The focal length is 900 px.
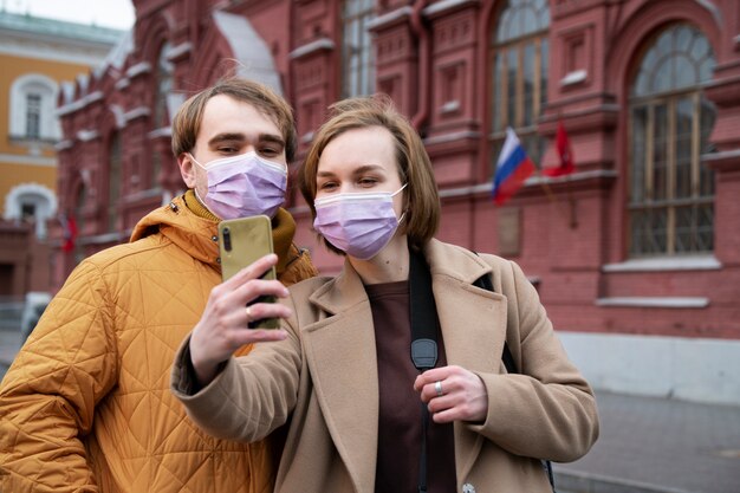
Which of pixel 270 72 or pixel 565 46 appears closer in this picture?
pixel 565 46

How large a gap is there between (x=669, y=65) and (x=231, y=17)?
11.3 m

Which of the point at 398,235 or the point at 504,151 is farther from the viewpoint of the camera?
the point at 504,151

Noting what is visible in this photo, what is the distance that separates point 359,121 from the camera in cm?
238

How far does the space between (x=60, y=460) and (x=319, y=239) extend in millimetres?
951

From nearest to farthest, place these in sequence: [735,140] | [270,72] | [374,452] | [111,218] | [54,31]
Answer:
[374,452] < [735,140] < [270,72] < [111,218] < [54,31]

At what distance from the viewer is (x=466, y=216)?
46.6ft

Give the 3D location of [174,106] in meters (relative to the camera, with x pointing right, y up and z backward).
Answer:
(-4.49, 3.20, -20.70)

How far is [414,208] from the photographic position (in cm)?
246

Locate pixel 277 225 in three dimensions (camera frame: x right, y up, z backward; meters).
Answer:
(-0.27, 0.06, -2.61)

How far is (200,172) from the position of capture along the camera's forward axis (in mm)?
2525

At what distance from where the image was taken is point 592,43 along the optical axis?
12.4 meters

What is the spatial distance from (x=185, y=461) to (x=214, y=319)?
2.02 feet

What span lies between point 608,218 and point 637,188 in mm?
552

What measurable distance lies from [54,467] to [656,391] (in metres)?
10.3

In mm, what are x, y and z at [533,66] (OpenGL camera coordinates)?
(2464, 2704, -13570)

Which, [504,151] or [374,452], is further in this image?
[504,151]

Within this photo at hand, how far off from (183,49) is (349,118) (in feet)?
67.6

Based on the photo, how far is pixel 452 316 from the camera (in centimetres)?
229

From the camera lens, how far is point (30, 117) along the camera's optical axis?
44.0 metres

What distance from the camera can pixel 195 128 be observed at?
8.33 feet

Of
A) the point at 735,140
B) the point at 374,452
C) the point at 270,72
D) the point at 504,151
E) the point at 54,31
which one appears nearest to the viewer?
the point at 374,452

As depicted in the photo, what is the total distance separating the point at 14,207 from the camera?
43.7 metres
